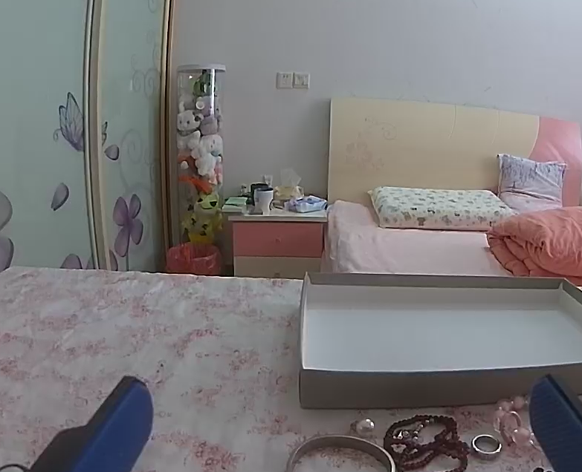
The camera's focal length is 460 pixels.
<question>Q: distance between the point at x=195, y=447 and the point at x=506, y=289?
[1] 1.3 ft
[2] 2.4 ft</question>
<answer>[1]</answer>
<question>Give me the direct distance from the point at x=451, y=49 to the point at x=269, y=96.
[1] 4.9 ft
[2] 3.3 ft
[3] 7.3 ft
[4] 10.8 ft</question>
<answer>[2]</answer>
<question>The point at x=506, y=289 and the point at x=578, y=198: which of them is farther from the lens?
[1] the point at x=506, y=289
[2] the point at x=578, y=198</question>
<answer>[2]</answer>
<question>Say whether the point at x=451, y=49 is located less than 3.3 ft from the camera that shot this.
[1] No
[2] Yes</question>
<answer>[1]</answer>
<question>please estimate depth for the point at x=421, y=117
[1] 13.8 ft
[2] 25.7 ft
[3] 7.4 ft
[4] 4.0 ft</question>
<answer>[3]</answer>
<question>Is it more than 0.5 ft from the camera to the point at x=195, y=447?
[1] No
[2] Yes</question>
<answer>[2]</answer>
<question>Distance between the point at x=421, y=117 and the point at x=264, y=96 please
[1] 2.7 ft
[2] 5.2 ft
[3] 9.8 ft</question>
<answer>[1]</answer>
